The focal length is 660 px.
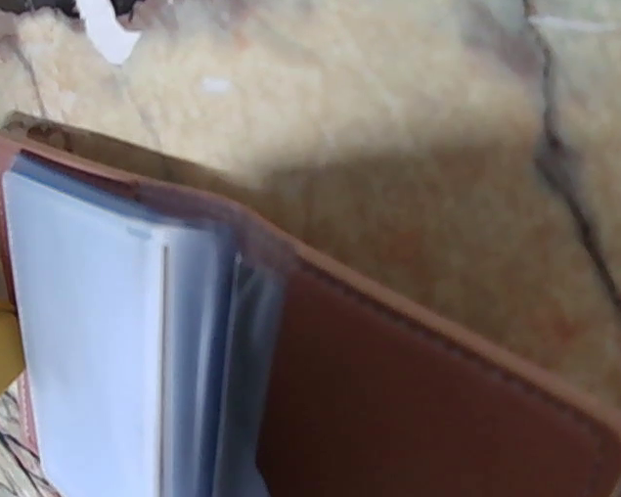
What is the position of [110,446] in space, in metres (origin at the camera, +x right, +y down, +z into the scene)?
(-0.044, 0.045, 0.139)

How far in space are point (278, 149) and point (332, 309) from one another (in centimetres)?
2.9

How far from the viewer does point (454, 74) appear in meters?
0.09

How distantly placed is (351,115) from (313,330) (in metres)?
0.03

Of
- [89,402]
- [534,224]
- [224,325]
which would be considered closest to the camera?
[534,224]

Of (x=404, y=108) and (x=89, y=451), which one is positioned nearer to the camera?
(x=404, y=108)

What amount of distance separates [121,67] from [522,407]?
0.326 feet

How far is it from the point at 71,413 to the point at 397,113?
10.6 centimetres

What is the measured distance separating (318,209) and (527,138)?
0.125ft

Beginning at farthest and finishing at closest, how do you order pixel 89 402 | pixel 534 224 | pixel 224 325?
pixel 89 402, pixel 224 325, pixel 534 224

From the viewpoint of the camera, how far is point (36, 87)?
5.76 inches

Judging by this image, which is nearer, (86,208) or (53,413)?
(86,208)

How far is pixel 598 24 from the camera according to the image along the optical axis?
75mm

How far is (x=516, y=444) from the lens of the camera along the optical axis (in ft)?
0.26

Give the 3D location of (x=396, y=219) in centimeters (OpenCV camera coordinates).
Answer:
(1.3, -0.4, 10.1)

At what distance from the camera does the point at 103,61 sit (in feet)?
0.43

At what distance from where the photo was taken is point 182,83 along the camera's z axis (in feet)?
0.39

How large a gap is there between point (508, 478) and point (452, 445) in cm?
1.0

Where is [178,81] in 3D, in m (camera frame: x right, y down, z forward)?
(-0.024, -0.031, 0.120)

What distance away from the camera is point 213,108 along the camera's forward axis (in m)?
0.12

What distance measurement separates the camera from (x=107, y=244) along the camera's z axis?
11.9cm

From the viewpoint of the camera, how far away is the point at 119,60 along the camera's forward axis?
127mm

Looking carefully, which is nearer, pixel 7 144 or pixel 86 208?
pixel 86 208
